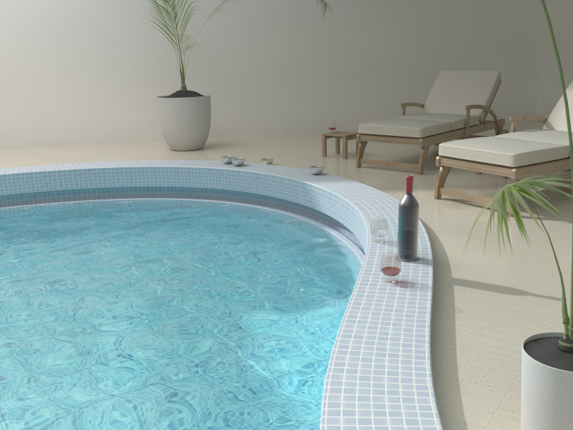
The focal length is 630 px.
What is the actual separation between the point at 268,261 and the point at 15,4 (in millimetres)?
5662

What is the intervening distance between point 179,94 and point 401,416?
20.5 feet

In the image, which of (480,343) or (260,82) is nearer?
(480,343)

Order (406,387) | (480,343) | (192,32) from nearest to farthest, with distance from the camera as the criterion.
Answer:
(406,387)
(480,343)
(192,32)

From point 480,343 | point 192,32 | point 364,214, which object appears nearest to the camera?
point 480,343

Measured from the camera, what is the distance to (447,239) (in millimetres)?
3822

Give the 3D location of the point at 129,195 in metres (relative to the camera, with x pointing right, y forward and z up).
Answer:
(-1.60, 6.41, 0.20)

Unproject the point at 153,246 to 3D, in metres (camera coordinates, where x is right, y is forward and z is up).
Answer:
(-1.01, 4.75, -0.24)

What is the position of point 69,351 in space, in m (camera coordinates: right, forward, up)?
(-1.07, 3.07, -0.67)

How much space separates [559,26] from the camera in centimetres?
900

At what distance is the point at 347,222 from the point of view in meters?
4.58

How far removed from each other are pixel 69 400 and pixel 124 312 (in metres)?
0.94

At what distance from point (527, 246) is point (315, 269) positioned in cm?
132

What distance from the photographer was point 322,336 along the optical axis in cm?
316

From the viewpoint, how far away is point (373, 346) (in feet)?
7.53

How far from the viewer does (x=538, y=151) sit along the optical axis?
4318mm

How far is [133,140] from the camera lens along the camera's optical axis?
28.1ft

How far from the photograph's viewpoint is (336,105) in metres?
9.03

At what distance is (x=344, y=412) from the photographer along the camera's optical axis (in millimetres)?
1874

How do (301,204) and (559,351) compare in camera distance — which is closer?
(559,351)

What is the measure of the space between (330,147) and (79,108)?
340 cm

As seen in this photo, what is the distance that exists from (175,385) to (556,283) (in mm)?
1887

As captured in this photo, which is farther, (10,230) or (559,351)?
(10,230)
